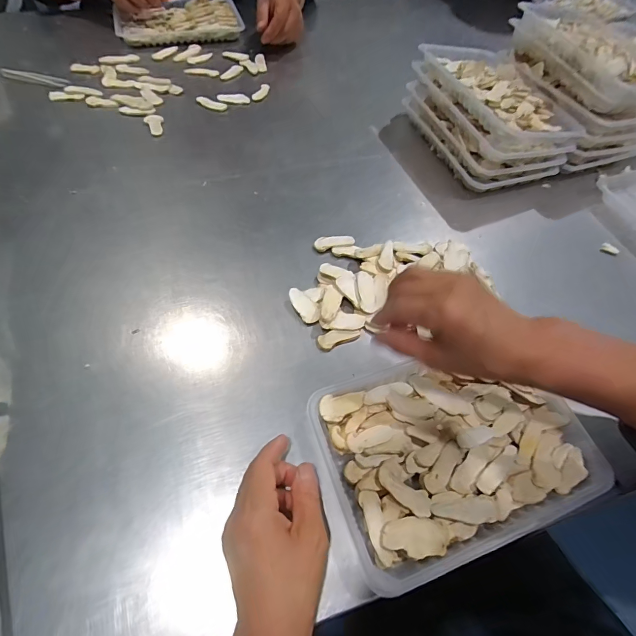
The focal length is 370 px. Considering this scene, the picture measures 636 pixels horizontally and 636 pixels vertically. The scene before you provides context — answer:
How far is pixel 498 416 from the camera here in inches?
13.64

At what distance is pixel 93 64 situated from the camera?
2.081 ft

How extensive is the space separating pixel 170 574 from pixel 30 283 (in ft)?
1.094

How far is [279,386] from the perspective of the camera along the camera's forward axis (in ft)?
1.217

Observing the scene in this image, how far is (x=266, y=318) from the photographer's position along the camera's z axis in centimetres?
39.8

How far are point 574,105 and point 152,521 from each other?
701mm

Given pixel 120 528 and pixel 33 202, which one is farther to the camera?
pixel 33 202

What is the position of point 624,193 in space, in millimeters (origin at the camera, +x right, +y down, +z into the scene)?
(444, -181, 533)

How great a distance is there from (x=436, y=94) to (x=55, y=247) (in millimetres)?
554

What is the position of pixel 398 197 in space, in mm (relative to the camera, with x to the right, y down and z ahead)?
(113, -169, 515)

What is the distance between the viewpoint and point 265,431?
353mm

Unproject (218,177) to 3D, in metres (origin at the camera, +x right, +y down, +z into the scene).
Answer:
(-0.139, -0.197, 0.515)

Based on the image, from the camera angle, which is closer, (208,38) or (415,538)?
(415,538)

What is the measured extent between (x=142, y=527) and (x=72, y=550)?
0.159ft

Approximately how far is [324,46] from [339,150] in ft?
1.082

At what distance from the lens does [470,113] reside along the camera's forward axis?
49.6cm

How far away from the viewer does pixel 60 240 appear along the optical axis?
435 millimetres

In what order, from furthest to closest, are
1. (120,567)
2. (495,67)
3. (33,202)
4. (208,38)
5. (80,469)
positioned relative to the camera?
(208,38) > (495,67) > (33,202) > (80,469) > (120,567)

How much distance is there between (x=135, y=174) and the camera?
50.3 cm

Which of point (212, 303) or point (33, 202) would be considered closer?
point (212, 303)

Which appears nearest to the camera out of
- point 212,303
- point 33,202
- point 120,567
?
point 120,567

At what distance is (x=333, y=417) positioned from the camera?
1.058 feet

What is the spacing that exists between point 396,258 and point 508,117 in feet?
0.852
